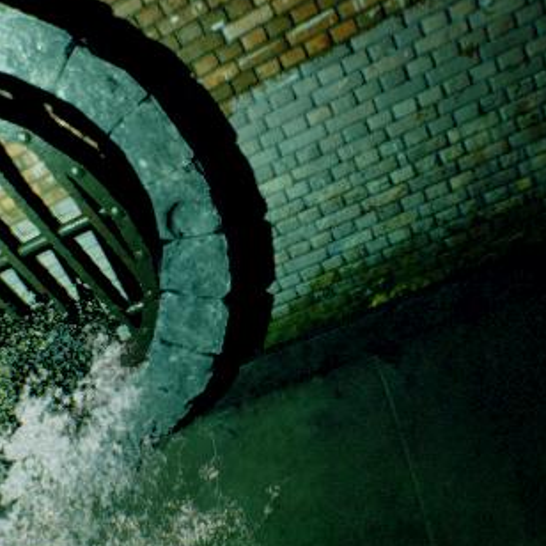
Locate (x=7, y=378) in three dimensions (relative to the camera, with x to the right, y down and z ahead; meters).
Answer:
(-2.00, 0.79, 4.22)

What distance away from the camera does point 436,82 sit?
3.28 meters

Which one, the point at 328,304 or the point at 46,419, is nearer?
the point at 328,304

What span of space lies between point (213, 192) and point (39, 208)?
103 centimetres

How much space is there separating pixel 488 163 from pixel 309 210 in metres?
1.12

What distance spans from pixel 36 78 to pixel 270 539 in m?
2.90

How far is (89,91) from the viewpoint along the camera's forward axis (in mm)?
3052

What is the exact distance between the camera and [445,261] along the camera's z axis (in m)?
3.75

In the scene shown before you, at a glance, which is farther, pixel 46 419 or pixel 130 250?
pixel 46 419

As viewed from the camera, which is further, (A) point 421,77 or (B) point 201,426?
(B) point 201,426

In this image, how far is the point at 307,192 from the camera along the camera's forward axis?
359 cm

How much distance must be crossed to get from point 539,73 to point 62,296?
3.21 metres

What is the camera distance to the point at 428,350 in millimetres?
3705

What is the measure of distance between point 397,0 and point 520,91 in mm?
885

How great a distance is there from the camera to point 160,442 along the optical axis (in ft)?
13.6

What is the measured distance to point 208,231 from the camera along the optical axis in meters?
3.41

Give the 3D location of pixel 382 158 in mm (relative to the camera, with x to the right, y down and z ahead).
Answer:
(661, -704, 3480)

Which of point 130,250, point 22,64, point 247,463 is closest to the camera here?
point 22,64

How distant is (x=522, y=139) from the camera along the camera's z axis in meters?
3.41

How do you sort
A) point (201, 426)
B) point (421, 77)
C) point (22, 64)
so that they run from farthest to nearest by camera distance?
point (201, 426) > point (421, 77) > point (22, 64)

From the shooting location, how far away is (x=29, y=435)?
4.12 meters

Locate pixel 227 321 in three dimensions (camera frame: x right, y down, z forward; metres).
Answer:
(-0.33, 0.34, 4.00)

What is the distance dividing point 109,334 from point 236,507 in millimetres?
1485
